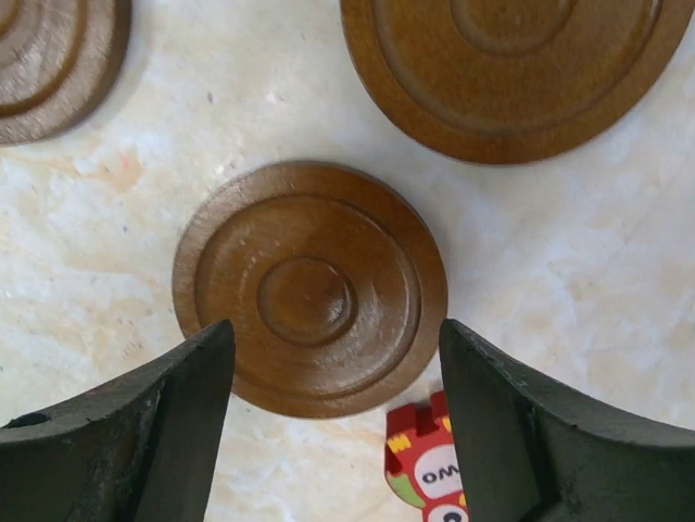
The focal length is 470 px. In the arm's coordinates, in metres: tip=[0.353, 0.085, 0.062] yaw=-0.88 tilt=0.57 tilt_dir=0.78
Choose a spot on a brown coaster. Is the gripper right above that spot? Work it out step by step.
Brown coaster: pixel (308, 260)
Where the gripper would land: (343, 287)
Offset right in the picture ≈ -0.013 m
Offset up in the picture ≈ 0.011 m
Picture right, in the arm's axes = (cos(yaw), sin(yaw)) = (cos(-0.88), sin(-0.88)) = (0.637, -0.771)
Picture up, in the arm's axes = (-sin(yaw), cos(yaw)) = (0.771, 0.637)
Move = offset right × picture right + offset up × picture up = -0.013 × (0.637, -0.771) + 0.011 × (0.771, 0.637) = (0.000, 0.017) m
Goal = tip + move = (0.353, 0.085) + (0.000, 0.017) = (0.353, 0.102) m
Distance to move = √(0.000² + 0.017²) = 0.017 m
Lined up (within 0.02 m)? 0.017 < 0.02, so yes
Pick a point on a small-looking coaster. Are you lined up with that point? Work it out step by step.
Small-looking coaster: pixel (4, 65)
Where the gripper would land: (343, 287)
Offset right in the picture ≈ -0.123 m
Offset up in the picture ≈ 0.081 m
Picture right, in the arm's axes = (cos(yaw), sin(yaw)) = (cos(-0.88), sin(-0.88)) = (0.637, -0.771)
Picture up, in the arm's axes = (-sin(yaw), cos(yaw)) = (0.771, 0.637)
Move = offset right × picture right + offset up × picture up = -0.123 × (0.637, -0.771) + 0.081 × (0.771, 0.637) = (-0.016, 0.146) m
Goal = tip + move = (0.353, 0.085) + (-0.016, 0.146) = (0.337, 0.231) m
Distance to move = √((-0.016)² + 0.146²) = 0.147 m
Lined up (within 0.02 m)? 0.147 ≥ 0.02, so no
